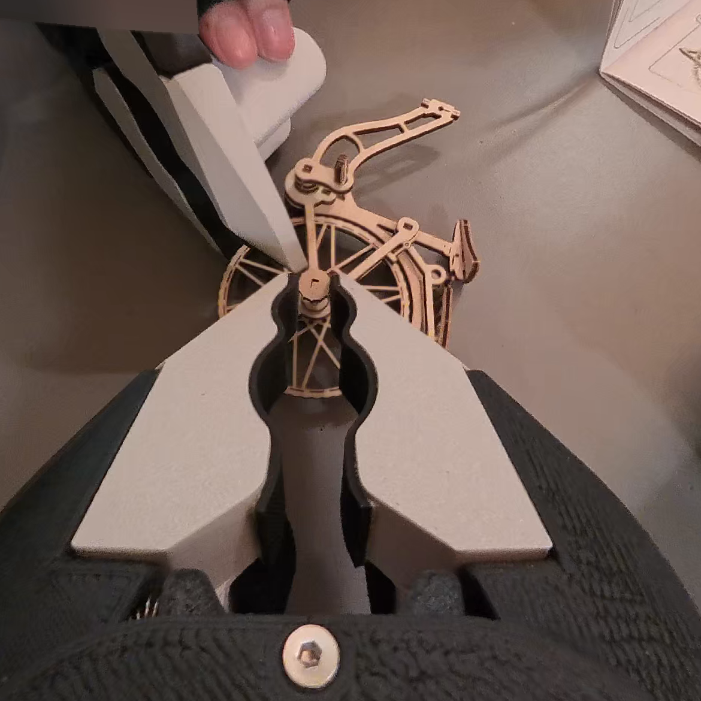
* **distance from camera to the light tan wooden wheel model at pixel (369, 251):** 17.5 centimetres
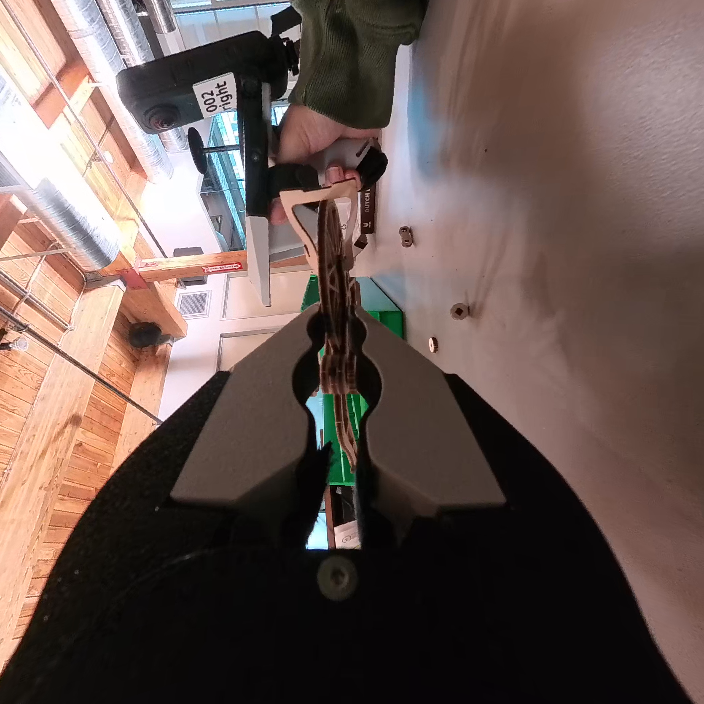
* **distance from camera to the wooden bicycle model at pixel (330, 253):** 12.5 centimetres
